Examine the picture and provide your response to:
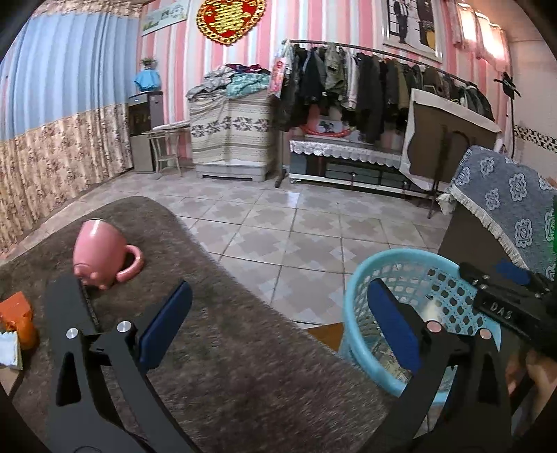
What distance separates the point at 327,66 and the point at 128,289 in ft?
5.626

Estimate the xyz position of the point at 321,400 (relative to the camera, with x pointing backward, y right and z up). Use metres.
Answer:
(-0.122, 0.034, -0.139)

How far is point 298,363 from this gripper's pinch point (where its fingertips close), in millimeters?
91

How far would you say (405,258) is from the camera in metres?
0.297

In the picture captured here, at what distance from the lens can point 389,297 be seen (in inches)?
3.33

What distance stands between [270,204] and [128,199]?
120.9cm

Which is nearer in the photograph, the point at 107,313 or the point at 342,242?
the point at 107,313

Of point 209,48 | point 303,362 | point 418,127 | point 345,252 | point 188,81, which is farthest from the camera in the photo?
point 188,81

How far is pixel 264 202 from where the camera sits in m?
1.596

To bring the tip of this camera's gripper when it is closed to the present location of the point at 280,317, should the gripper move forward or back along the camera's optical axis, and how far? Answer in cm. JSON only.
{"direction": "forward", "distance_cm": 8.2}

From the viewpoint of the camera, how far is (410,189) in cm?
176.4

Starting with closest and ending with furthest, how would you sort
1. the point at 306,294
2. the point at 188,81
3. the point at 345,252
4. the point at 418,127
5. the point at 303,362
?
1. the point at 303,362
2. the point at 306,294
3. the point at 345,252
4. the point at 418,127
5. the point at 188,81

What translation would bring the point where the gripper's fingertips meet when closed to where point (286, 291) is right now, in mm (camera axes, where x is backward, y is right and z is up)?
(-734, 34, -256)

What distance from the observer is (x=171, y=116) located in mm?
2212

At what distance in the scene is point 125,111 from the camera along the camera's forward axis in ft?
6.384

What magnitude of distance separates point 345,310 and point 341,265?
0.854 metres

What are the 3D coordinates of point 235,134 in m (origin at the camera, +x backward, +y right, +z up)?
(-1.750, -0.379, 0.765)

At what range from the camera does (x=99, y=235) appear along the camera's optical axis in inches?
7.64

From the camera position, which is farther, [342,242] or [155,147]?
[155,147]

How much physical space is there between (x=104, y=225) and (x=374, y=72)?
187.8 centimetres

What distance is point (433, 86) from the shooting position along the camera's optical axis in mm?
1151

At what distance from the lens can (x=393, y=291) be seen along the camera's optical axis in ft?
1.068

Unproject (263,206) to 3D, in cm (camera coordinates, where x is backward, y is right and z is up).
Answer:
(-153.1, -10.8, 10.8)

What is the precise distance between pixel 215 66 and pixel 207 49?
25.9 cm

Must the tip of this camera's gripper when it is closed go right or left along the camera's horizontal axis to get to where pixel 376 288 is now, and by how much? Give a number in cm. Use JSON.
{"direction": "right", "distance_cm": 5.0}

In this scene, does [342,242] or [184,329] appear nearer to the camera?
[184,329]

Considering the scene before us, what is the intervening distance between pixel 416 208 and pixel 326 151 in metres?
0.965
